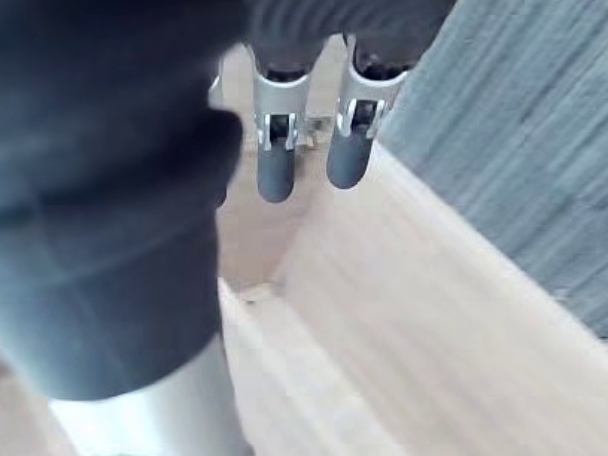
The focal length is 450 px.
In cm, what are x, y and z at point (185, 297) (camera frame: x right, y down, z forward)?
(-1.9, 1.1, 6.8)

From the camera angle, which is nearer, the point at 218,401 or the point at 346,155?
the point at 218,401

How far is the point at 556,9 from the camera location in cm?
62.2

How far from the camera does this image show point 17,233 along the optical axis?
57mm

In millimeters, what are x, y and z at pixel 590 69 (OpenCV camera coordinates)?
(320, -175, 608)

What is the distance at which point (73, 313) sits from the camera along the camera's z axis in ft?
0.224

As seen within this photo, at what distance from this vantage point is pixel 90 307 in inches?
2.64

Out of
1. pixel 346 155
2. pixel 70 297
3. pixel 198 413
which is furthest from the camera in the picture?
pixel 346 155

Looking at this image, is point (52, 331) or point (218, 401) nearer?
point (52, 331)

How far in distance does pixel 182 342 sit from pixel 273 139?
0.379 feet

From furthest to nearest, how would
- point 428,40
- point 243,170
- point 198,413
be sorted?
1. point 243,170
2. point 428,40
3. point 198,413

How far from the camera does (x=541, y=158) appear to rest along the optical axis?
2.148 ft

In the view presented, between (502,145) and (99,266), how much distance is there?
69.6cm

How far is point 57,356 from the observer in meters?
0.073

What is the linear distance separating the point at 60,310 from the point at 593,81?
675 mm

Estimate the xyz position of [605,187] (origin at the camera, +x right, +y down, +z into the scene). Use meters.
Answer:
(0.350, -0.043, 0.613)

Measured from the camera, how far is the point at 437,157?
74.3 cm

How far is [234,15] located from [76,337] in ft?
0.180

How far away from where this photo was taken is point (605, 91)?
60.2cm

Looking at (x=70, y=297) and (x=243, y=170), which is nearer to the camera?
(x=70, y=297)

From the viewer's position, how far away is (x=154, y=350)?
0.252 ft

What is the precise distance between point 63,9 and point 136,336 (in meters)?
0.050

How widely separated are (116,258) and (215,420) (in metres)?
0.066
